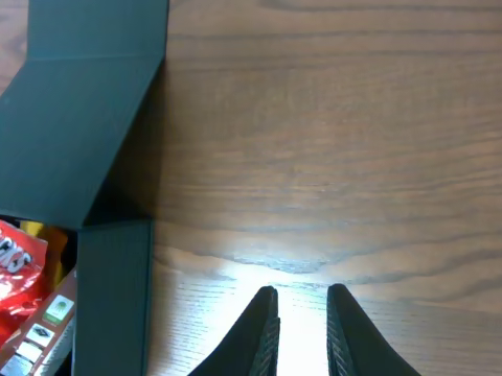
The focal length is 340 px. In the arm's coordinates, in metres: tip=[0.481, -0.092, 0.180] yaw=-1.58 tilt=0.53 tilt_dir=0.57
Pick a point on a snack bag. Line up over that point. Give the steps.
Snack bag: at (6, 292)
Going straight down, the gripper lands at: (370, 232)
Error right in the picture ≈ -0.314 m
Error up in the picture ≈ -0.062 m
Picture right, in the arm's axes = (cos(yaw), sin(yaw)) = (cos(-1.58), sin(-1.58)) = (-0.009, -1.000)
Picture up, in the arm's axes = (-sin(yaw), cos(yaw)) = (1.000, -0.009)
Move = error right × picture right + error up × picture up = -0.314 × (-0.009, -1.000) + (-0.062) × (1.000, -0.009) = (-0.059, 0.315) m
Goal = tip + move = (0.481, -0.092) + (-0.059, 0.315) = (0.422, 0.223) m
Distance to move = √((-0.059)² + 0.315²) = 0.320 m
Lined up before moving (within 0.02 m)? 0.320 ≥ 0.02, so no
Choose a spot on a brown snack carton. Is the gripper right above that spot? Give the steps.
Brown snack carton: at (37, 348)
Going straight down, the gripper lands at: (370, 232)
Error right in the picture ≈ -0.246 m
Error up in the picture ≈ -0.092 m
Picture right, in the arm's axes = (cos(yaw), sin(yaw)) = (cos(-1.58), sin(-1.58)) = (-0.009, -1.000)
Picture up, in the arm's axes = (-sin(yaw), cos(yaw)) = (1.000, -0.009)
Move = error right × picture right + error up × picture up = -0.246 × (-0.009, -1.000) + (-0.092) × (1.000, -0.009) = (-0.090, 0.247) m
Goal = tip + move = (0.481, -0.092) + (-0.090, 0.247) = (0.391, 0.155) m
Distance to move = √((-0.090)² + 0.247²) = 0.263 m
Lined up (within 0.02 m)? 0.263 ≥ 0.02, so no
